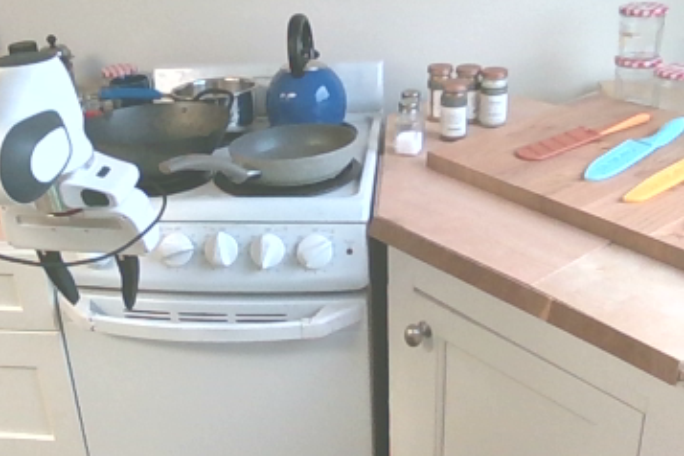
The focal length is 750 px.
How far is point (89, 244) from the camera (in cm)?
91.9
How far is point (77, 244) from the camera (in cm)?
92.4
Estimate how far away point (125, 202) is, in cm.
87.0
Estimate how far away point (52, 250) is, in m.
0.95
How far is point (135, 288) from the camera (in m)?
0.97
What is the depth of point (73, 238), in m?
0.92
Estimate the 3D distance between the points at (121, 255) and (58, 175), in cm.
17.6
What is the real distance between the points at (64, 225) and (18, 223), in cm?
6.5
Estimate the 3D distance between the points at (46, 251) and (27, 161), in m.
0.25
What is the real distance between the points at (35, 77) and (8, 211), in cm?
21.6
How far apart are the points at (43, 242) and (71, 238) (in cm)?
4.4
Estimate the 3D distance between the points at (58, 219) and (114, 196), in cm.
10.8
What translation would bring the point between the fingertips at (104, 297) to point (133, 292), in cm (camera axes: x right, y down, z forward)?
4.4, -1.2, -3.0
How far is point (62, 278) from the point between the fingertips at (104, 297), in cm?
6.1
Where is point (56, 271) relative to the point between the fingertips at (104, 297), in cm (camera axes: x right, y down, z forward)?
-5.7, -3.8, -2.3
